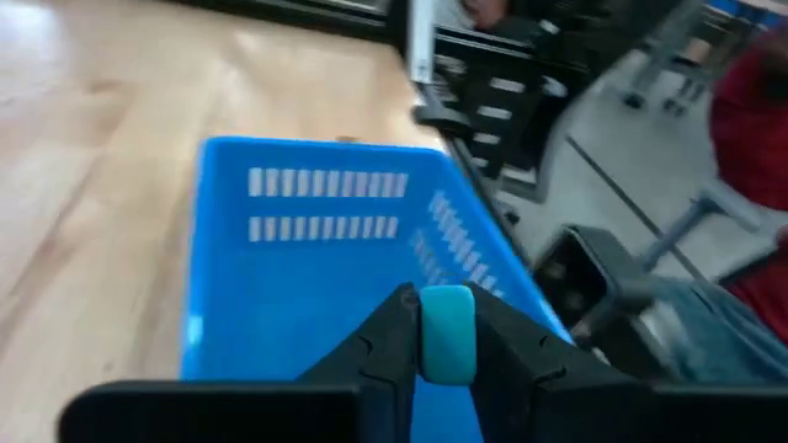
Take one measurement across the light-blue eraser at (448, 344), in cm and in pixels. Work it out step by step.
Physical span ≈ 2.1 cm
Edges: (448, 286), (448, 384)
Span in the image = 384 - 286 = 98 px
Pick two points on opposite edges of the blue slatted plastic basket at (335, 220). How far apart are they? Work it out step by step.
Physical span ≈ 11.1 cm
Edges: (191, 259), (516, 259)
Span in the image = 516 - 191 = 325 px
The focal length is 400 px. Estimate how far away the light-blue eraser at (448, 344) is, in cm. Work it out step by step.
Distance = focal length · physical span / span in the image = 400 · 2.1 / 98 = 8.6 cm
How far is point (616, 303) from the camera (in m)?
0.16
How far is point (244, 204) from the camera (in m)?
0.18
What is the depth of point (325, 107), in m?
0.33
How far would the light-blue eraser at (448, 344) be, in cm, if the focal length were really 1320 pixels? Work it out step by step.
Distance = focal length · physical span / span in the image = 1320 · 2.1 / 98 = 28.3 cm
